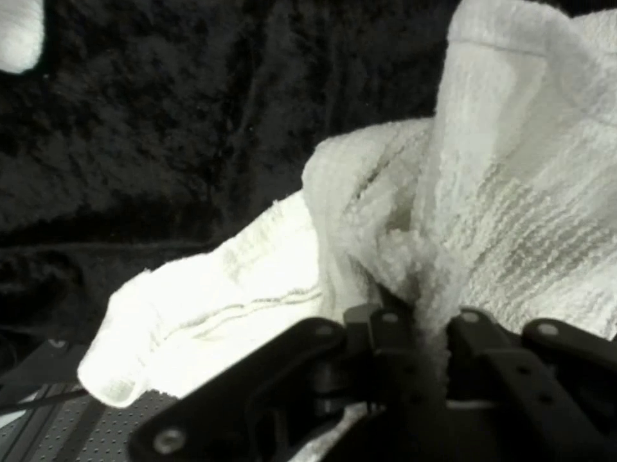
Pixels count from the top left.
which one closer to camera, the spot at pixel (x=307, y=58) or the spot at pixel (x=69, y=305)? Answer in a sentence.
The spot at pixel (x=307, y=58) is the nearer one.

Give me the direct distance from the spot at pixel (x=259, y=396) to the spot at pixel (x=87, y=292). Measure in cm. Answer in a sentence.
My estimate is 18.9cm.

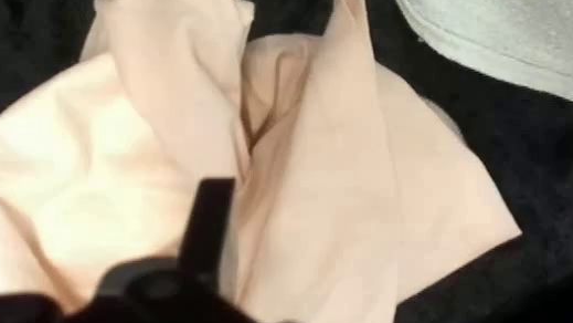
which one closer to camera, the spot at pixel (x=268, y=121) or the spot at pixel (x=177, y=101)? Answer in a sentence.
The spot at pixel (x=177, y=101) is the nearer one.

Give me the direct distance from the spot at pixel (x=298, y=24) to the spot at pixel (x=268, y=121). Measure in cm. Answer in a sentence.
My estimate is 4.4cm.

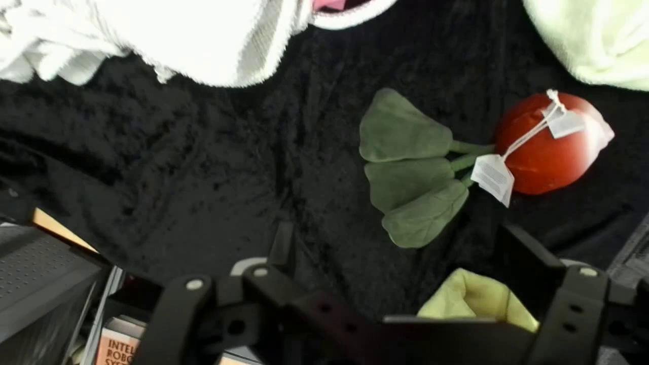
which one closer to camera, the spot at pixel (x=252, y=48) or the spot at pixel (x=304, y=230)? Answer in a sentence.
The spot at pixel (x=252, y=48) is the nearer one.

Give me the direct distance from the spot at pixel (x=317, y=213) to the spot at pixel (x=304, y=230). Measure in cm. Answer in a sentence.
My estimate is 2.2cm.

